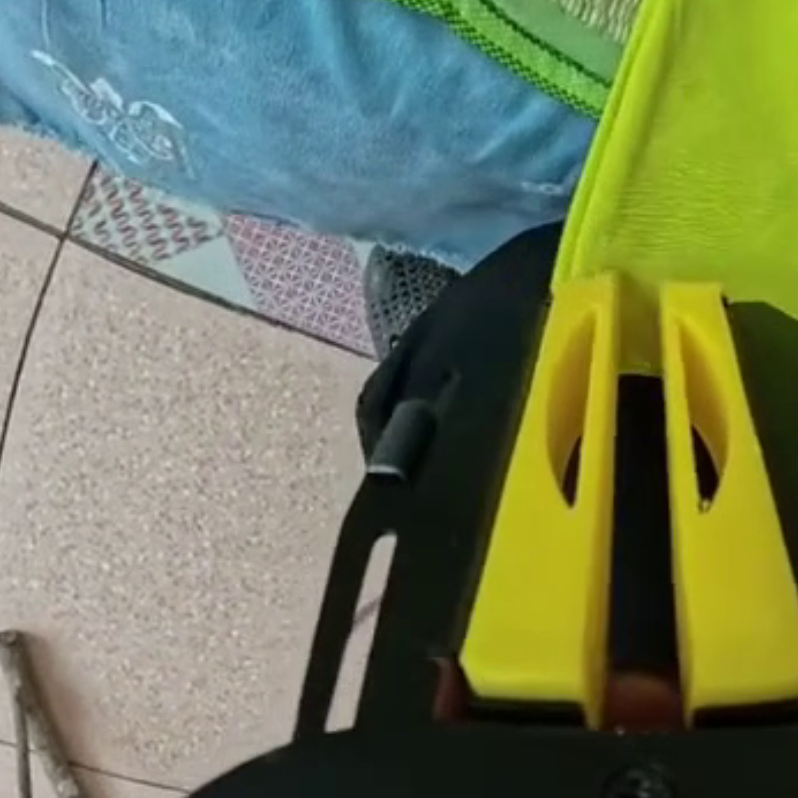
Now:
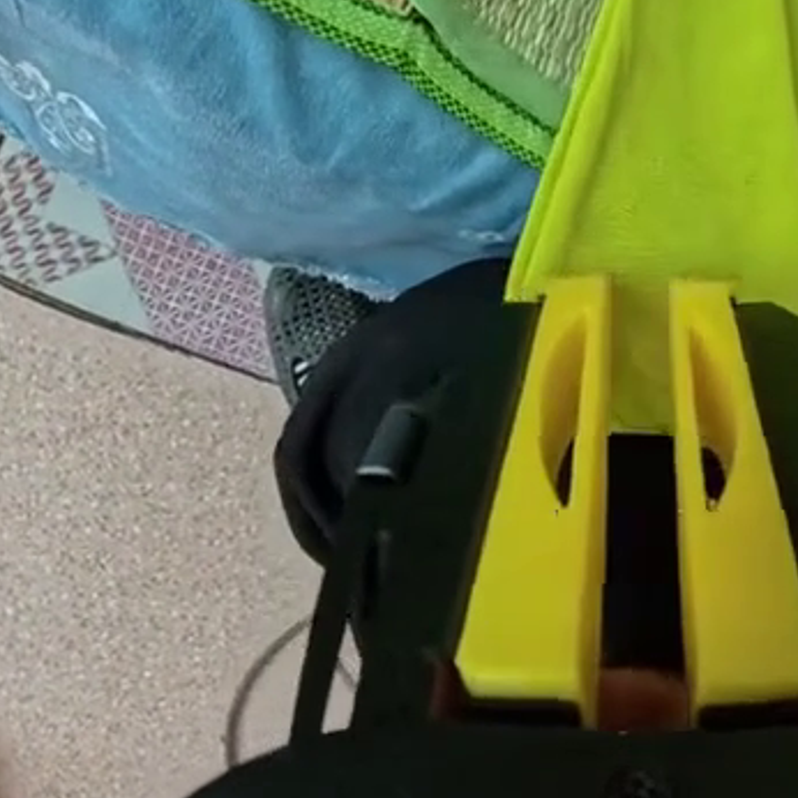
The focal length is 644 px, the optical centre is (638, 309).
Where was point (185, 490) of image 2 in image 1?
[283, 457]
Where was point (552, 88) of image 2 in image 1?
[597, 37]
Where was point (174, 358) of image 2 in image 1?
[277, 333]
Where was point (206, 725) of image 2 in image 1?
[288, 685]
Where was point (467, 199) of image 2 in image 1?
[521, 148]
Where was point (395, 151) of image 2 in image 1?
[450, 100]
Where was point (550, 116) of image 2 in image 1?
[597, 65]
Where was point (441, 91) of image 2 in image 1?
[485, 39]
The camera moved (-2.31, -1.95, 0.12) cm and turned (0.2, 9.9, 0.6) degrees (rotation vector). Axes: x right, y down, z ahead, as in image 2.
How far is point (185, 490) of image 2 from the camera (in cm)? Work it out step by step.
In image 1: (283, 457)
Lens distortion: too large to triangulate
Depth by eye: about 62.4 cm
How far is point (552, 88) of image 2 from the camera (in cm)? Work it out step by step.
In image 1: (597, 37)
Lens distortion: too large to triangulate
Depth by eye: about 20.0 cm
